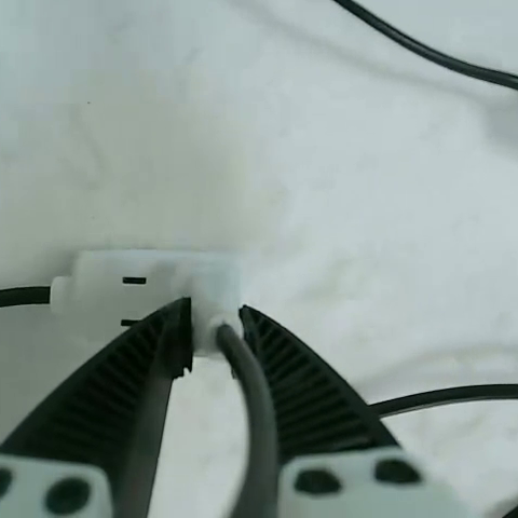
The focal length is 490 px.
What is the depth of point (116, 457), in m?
0.085
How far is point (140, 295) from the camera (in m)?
0.145
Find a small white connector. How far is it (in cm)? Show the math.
Location: (113, 288)
Opposite edges: (51, 297), (239, 305)
Size in the image = √((239 - 51)² + (305 - 297)²) = 188 px
True size ≈ 6.0 cm
Distance from the camera = focal length × true size / size in the image = 490 × 6.0 / 188 = 15.6 cm
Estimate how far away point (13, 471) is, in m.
0.076
